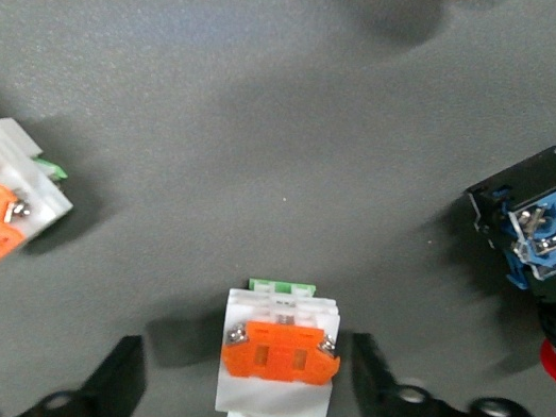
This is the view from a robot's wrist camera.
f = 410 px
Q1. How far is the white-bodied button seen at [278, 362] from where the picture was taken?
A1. 5.0 inches.

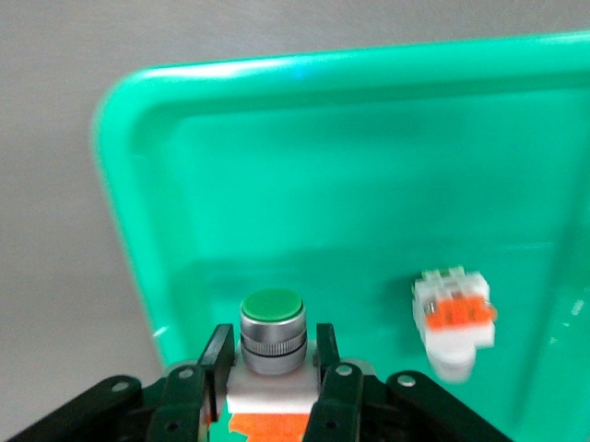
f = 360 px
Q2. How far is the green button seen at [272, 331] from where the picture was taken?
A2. 5.3 inches.

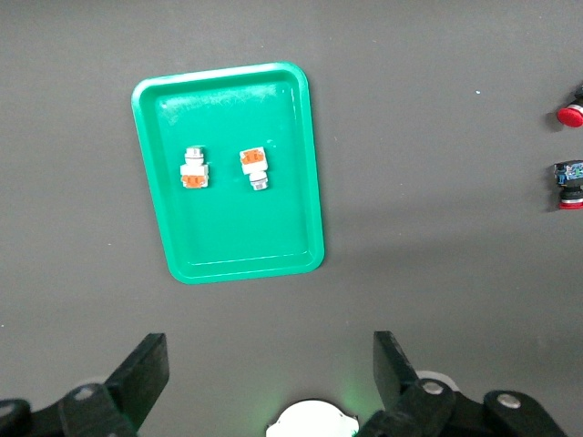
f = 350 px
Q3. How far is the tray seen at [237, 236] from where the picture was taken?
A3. 23.9 inches.

